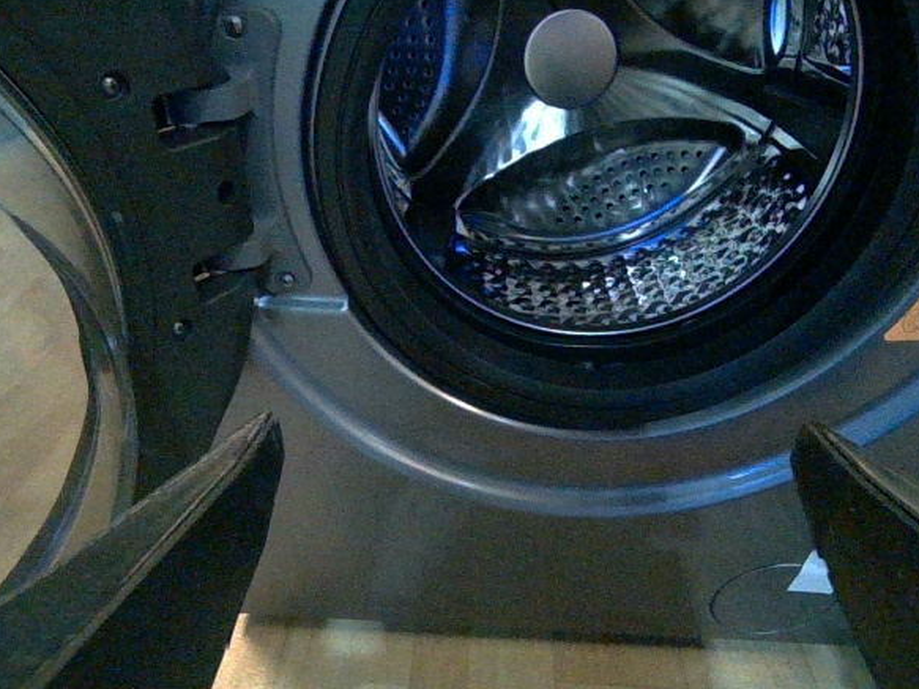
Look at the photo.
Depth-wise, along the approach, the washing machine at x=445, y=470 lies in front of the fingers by 0.268 metres.
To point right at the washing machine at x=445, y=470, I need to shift 0.031 metres to the left and 0.262 metres down.
